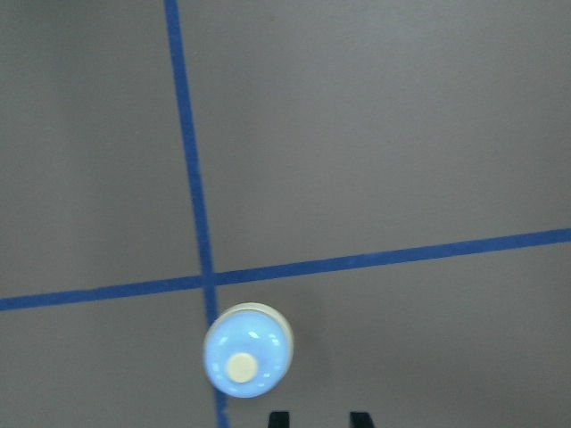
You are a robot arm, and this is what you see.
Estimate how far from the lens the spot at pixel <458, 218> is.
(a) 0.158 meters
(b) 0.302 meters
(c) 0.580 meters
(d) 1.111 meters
b
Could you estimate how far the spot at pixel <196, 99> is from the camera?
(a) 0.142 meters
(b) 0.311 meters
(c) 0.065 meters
b
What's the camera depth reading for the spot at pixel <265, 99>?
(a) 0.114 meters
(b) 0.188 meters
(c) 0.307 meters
c
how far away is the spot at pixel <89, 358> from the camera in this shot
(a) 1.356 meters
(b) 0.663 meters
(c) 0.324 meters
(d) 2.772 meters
c
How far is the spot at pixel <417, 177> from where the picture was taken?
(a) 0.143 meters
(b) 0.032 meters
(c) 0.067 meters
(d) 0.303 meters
d
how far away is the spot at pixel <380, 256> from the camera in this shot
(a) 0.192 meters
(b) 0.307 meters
b
